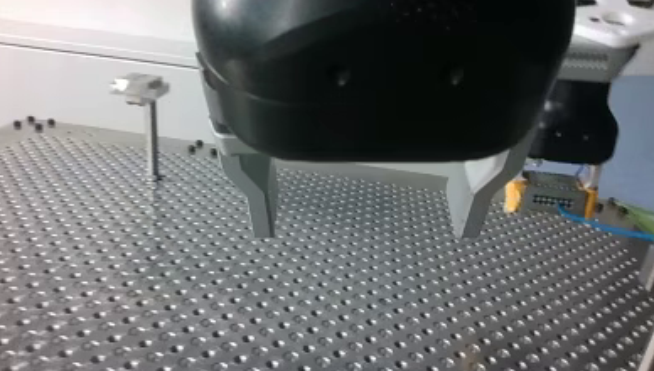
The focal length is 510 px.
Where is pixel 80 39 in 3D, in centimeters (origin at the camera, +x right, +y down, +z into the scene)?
(-56.5, -33.3, 118.7)

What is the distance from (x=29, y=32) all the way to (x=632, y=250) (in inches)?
50.33

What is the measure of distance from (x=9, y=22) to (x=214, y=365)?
50.66 inches

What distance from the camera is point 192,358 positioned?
31.0 cm

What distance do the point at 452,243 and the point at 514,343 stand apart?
0.154 metres

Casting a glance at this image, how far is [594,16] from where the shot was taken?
281 millimetres

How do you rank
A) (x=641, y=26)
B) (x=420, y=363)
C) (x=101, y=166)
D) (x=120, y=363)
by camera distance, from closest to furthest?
1. (x=641, y=26)
2. (x=120, y=363)
3. (x=420, y=363)
4. (x=101, y=166)

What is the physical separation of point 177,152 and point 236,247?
0.875ft

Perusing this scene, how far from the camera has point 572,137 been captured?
36.7 centimetres

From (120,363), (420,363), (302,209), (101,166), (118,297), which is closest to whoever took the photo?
(120,363)

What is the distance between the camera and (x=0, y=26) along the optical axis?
123.2 cm

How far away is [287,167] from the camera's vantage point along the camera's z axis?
0.662m

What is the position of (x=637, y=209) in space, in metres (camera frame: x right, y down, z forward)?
(0.413, 0.033, 0.682)

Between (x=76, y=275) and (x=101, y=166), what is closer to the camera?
(x=76, y=275)

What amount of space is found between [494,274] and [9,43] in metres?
1.196

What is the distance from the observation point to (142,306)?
35.7cm

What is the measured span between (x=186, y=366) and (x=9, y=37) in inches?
45.71

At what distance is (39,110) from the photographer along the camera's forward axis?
1230 millimetres

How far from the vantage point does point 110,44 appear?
3.850 ft

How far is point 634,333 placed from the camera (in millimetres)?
392

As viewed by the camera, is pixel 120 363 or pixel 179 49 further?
pixel 179 49

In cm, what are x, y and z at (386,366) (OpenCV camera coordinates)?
(3.8, 11.5, 32.3)

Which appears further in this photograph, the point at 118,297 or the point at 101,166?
the point at 101,166
